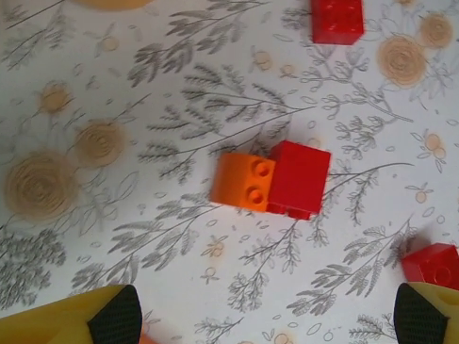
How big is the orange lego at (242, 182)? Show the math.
Physical size ≈ 3.1 cm
Edge pixels: (237, 207), (248, 154)
Size in the image = sqrt((248 - 237)^2 + (207 - 154)^2) = 54 px
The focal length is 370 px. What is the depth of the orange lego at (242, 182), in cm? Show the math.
Distance = focal length * physical size / size in the image = 370 * 3.1 / 54 = 21.2 cm
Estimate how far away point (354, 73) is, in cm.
26.6
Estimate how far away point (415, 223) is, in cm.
26.4
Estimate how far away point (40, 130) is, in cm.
22.0
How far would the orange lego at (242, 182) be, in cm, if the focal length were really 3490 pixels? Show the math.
Distance = focal length * physical size / size in the image = 3490 * 3.1 / 54 = 200.4 cm
